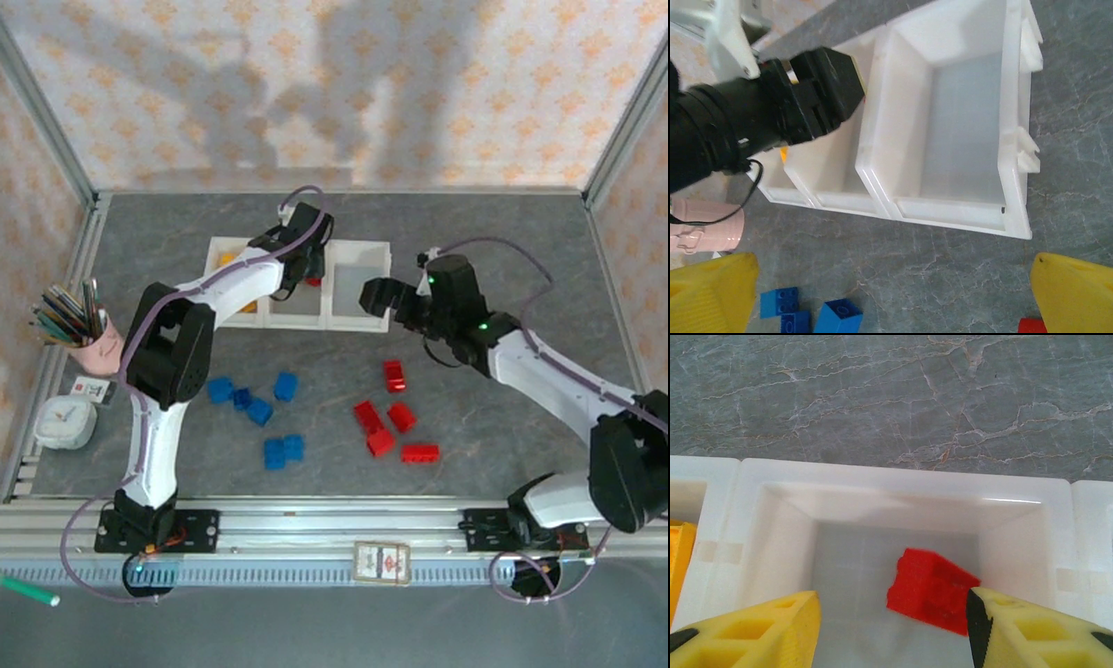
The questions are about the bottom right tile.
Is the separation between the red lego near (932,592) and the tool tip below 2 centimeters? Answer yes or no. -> no
